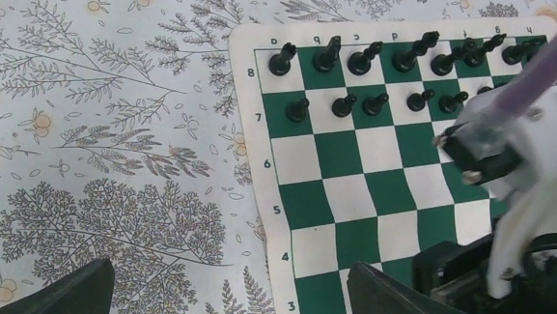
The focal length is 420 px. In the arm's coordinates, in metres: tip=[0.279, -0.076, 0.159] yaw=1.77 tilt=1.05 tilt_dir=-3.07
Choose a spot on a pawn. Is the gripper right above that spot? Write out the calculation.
Pawn: at (416, 100)
Where the gripper would land: (189, 278)
Gap right in the picture ≈ 0.187 m
Gap up in the picture ≈ 0.150 m
Picture right, in the arm's axes = (cos(yaw), sin(yaw)) = (cos(1.77), sin(1.77)) = (-0.198, 0.980)
Picture up, in the arm's axes = (-sin(yaw), cos(yaw)) = (-0.980, -0.198)
Move = gap right · picture right + gap up · picture up = 0.187 · (-0.198, 0.980) + 0.150 · (-0.980, -0.198) = (-0.184, 0.154) m
Goal = tip + move = (0.279, -0.076) + (-0.184, 0.154) = (0.095, 0.078) m
Distance to move = √((-0.184)² + 0.154²) = 0.240 m
Lined up (within 0.02 m)? 0.240 ≥ 0.02, so no
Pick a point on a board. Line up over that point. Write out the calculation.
Board: at (365, 197)
Where the gripper would land: (189, 278)
Gap right in the picture ≈ 0.139 m
Gap up in the picture ≈ 0.065 m
Picture right, in the arm's axes = (cos(yaw), sin(yaw)) = (cos(1.77), sin(1.77)) = (-0.198, 0.980)
Picture up, in the arm's axes = (-sin(yaw), cos(yaw)) = (-0.980, -0.198)
Move = gap right · picture right + gap up · picture up = 0.139 · (-0.198, 0.980) + 0.065 · (-0.980, -0.198) = (-0.091, 0.123) m
Goal = tip + move = (0.279, -0.076) + (-0.091, 0.123) = (0.188, 0.047) m
Distance to move = √((-0.091)² + 0.123²) = 0.153 m
Already lined up (within 0.02 m)? 0.153 ≥ 0.02, so no
